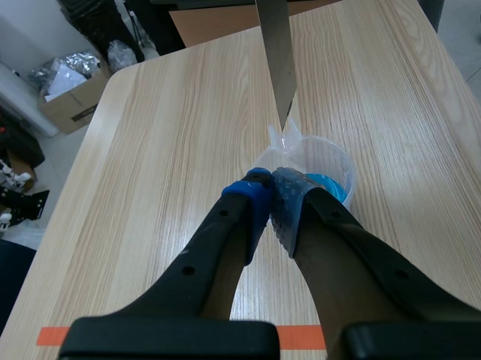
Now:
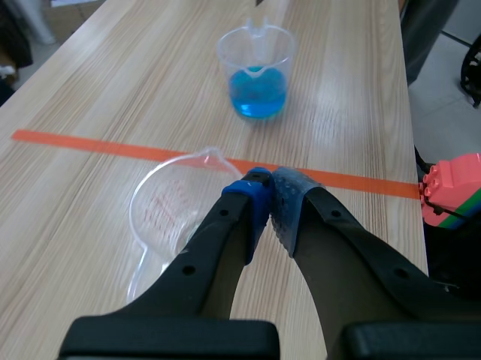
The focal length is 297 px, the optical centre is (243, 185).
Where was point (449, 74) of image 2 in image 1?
[467, 34]
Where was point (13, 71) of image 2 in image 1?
[30, 175]
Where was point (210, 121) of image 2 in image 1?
[260, 264]
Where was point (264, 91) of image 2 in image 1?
hidden
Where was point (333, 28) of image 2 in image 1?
[359, 73]
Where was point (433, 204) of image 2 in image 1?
out of view
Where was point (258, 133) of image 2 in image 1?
hidden
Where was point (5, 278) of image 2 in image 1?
out of view
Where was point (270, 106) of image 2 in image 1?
hidden
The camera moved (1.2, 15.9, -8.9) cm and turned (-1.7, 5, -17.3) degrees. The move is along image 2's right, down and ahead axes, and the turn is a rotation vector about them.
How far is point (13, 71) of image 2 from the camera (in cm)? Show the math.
Match in image 1: (30, 175)
Lens distortion: small
Corrected for the turn = (30, 175) rotated by (1.7, -5, 17.3) degrees = (3, 94)
Parallax in y = 94 - 71 = 23 px
Pixels from centre = 94 - 185 = -91 px
Depth = (focal length × move down - pixels from centre × move ahead) / parallax = (297 × 15.9 - (-91) × (-8.9)) / 23 = (4722.3 - 809.9) / 23 = 3912.4 / 23 = 170.1 cm
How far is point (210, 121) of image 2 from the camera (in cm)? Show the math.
Match in image 1: (260, 264)
Lens distortion: small
Corrected for the turn = (260, 264) rotated by (1.7, -5, 17.3) degrees = (212, 253)
Parallax in y = 253 - 121 = 132 px
Pixels from centre = 253 - 185 = 68 px
Depth = (focal length × move down - pixels from centre × move ahead) / parallax = (297 × 15.9 - 68 × (-8.9)) / 132 = (4722.3 - (-605.2)) / 132 = 5327.5 / 132 = 40.4 cm
